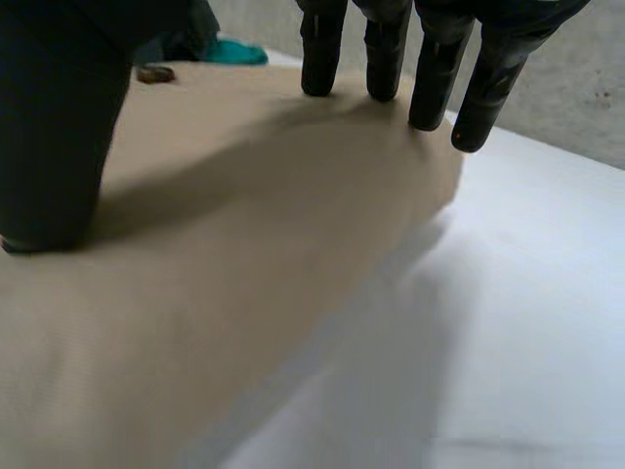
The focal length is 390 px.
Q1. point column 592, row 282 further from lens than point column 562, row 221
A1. No

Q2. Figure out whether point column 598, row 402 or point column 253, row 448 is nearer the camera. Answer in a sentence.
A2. Point column 253, row 448 is nearer.

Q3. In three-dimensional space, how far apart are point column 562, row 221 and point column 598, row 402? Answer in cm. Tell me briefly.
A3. Somewhere around 18.8 centimetres.

